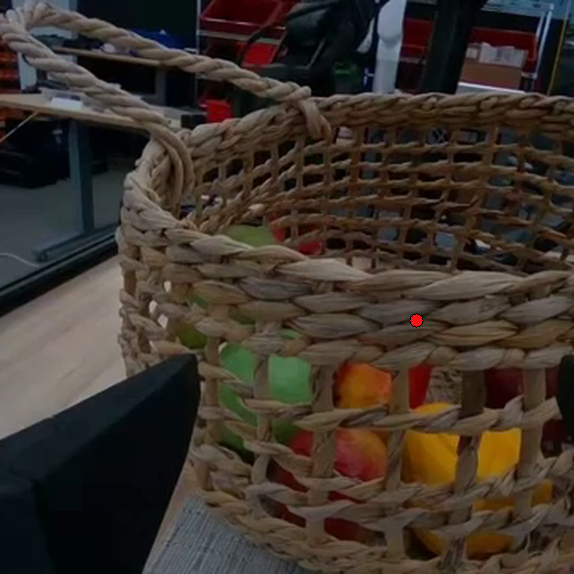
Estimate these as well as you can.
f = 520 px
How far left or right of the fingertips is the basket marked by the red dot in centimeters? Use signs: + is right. 1.1
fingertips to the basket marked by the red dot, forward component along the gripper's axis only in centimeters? 3.6
